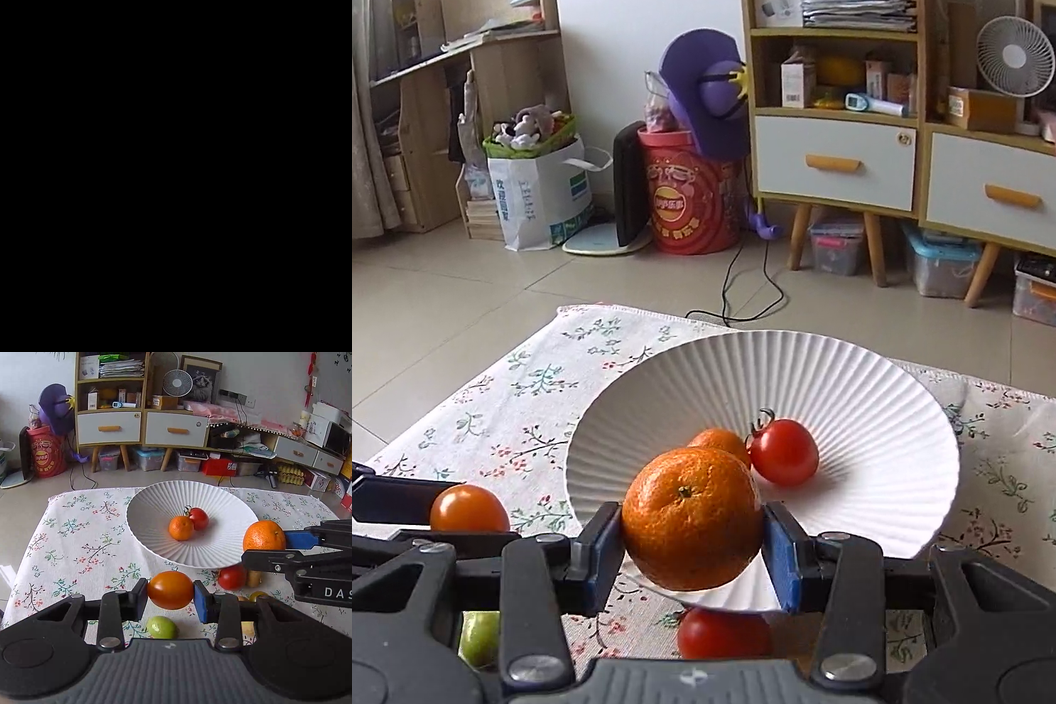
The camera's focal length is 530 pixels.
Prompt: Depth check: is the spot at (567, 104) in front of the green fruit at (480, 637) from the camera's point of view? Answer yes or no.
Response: no

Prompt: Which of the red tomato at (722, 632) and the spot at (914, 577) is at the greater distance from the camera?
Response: the red tomato at (722, 632)

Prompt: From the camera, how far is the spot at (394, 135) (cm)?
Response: 177.6 centimetres

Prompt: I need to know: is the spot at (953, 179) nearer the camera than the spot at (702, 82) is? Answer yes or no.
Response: yes

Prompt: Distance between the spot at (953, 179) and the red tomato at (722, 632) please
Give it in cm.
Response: 104.2 centimetres

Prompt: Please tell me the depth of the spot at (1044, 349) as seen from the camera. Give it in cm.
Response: 96.4 centimetres

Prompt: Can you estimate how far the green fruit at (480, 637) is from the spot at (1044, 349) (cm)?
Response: 113.7 centimetres

